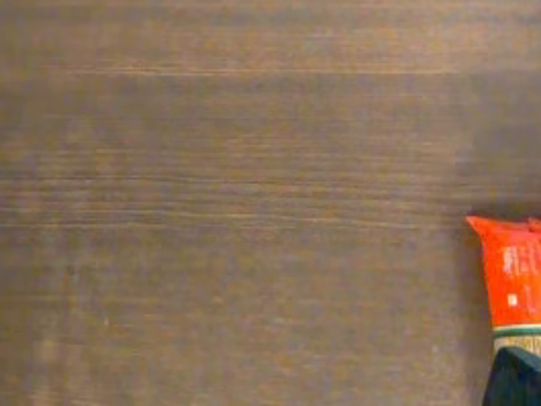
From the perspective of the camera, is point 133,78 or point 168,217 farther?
point 133,78

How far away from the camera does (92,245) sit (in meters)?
0.41

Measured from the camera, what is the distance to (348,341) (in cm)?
39.6

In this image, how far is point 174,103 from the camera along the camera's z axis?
1.443ft

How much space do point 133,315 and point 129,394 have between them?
45mm

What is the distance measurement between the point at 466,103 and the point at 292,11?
0.426ft

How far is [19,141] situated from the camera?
42.7cm

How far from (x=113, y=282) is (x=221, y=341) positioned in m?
0.07

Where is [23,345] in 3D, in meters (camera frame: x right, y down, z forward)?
(-0.148, 0.086, 0.386)

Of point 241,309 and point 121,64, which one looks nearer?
point 241,309

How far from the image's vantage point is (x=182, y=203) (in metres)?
0.42

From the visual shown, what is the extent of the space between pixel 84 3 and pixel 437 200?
27.8 centimetres

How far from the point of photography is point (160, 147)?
429 millimetres

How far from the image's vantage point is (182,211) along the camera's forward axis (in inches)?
16.40

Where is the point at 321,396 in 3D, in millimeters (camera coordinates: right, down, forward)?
(26, 107, 386)

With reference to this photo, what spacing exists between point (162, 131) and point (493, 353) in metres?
0.23

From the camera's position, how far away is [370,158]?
431mm

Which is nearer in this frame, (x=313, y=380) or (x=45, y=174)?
(x=313, y=380)

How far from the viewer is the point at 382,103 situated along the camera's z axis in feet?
1.46

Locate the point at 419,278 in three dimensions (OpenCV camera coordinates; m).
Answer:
(0.084, 0.043, 0.409)

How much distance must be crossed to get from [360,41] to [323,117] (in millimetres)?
62
